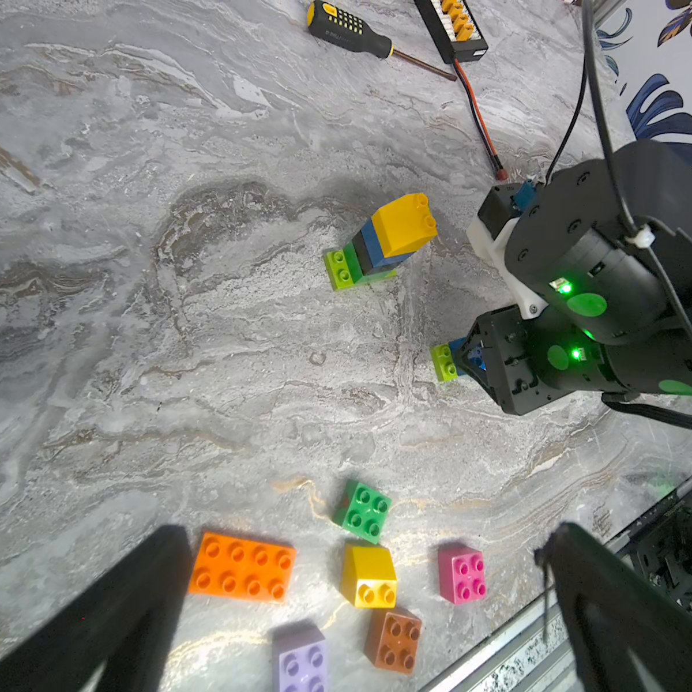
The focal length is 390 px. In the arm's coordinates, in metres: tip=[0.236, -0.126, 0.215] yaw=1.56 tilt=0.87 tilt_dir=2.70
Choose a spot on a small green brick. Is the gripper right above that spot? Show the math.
Small green brick: pixel (363, 510)
Spot straight below the gripper: (243, 486)
Gap right in the image ~ 0.086 m
Gap up in the image ~ -0.017 m
Image right, in the arm's axes = (cos(yaw), sin(yaw)) = (cos(1.56), sin(1.56)) = (0.011, 1.000)
Image up, in the arm's axes = (-sin(yaw), cos(yaw)) = (-1.000, 0.011)
Move = gap right * image right + gap up * image up = 0.086 * (0.011, 1.000) + (-0.017) * (-1.000, 0.011) = (0.018, 0.086) m
Target = tip + move = (0.236, -0.126) + (0.018, 0.086) = (0.254, -0.040) m
Distance to move = sqrt(0.018**2 + 0.086**2) = 0.088 m
Lined up (within 0.02 m)? 0.088 >= 0.02, so no
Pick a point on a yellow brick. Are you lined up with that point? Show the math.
Yellow brick: pixel (405, 224)
Spot straight below the gripper: (243, 486)
Gap right in the image ~ 0.083 m
Gap up in the image ~ 0.168 m
Image right, in the arm's axes = (cos(yaw), sin(yaw)) = (cos(1.56), sin(1.56)) = (0.011, 1.000)
Image up, in the arm's axes = (-sin(yaw), cos(yaw)) = (-1.000, 0.011)
Move = gap right * image right + gap up * image up = 0.083 * (0.011, 1.000) + 0.168 * (-1.000, 0.011) = (-0.167, 0.085) m
Target = tip + move = (0.236, -0.126) + (-0.167, 0.085) = (0.069, -0.041) m
Distance to move = sqrt((-0.167)**2 + 0.085**2) = 0.187 m
Lined up (within 0.02 m)? 0.187 >= 0.02, so no
